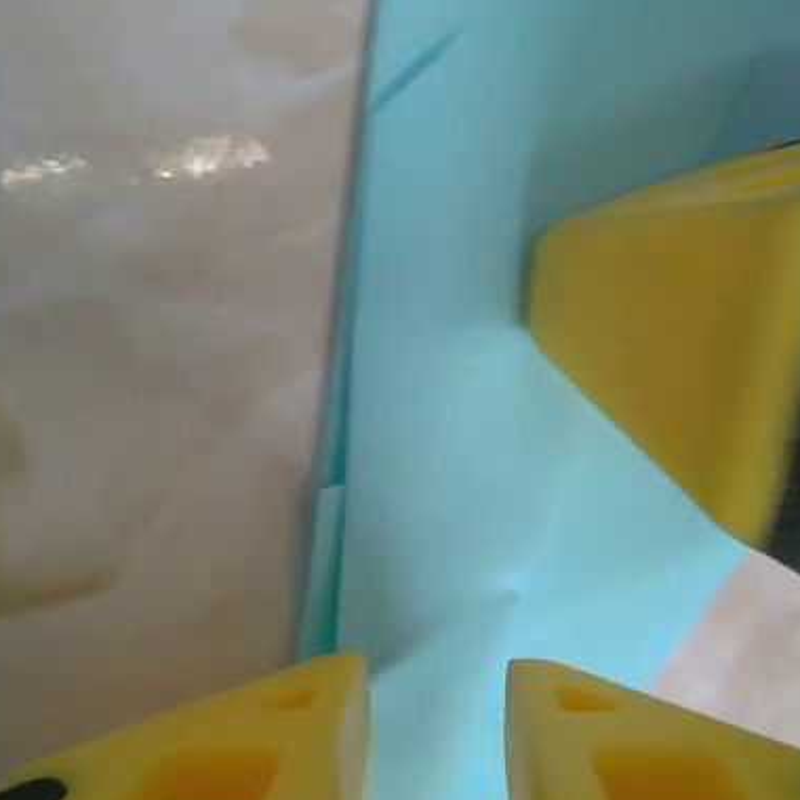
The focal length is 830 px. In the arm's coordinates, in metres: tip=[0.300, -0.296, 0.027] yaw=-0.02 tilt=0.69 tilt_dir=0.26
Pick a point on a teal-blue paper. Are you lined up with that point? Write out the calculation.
Teal-blue paper: pixel (588, 41)
Spot straight below the gripper: (374, 644)
Offset right in the picture ≈ 0.033 m
Offset up in the picture ≈ 0.073 m
Picture right, in the arm's axes = (cos(yaw), sin(yaw)) = (cos(-0.02), sin(-0.02)) = (1.000, -0.020)
Picture up, in the arm's axes = (-sin(yaw), cos(yaw)) = (0.020, 1.000)
Move = offset right × picture right + offset up × picture up = 0.033 × (1.000, -0.020) + 0.073 × (0.020, 1.000) = (0.034, 0.072) m
Goal = tip + move = (0.300, -0.296) + (0.034, 0.072) = (0.334, -0.224) m
Length of the move = √(0.034² + 0.072²) = 0.080 m
Lined up (within 0.02 m)? 0.080 ≥ 0.02, so no
